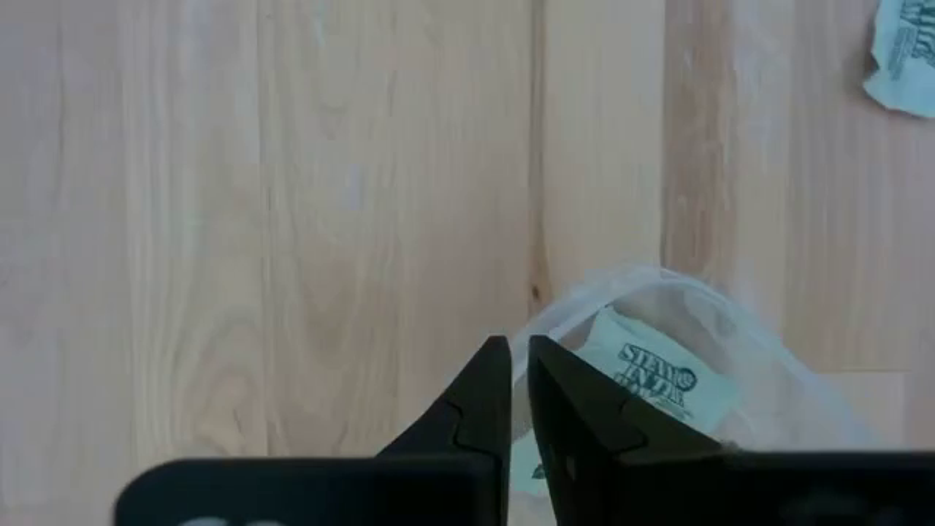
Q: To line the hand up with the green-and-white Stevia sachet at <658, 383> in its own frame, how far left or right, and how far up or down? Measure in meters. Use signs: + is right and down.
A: (+0.053, +0.036)
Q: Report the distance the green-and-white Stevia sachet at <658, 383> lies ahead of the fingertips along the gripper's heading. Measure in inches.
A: 1.6
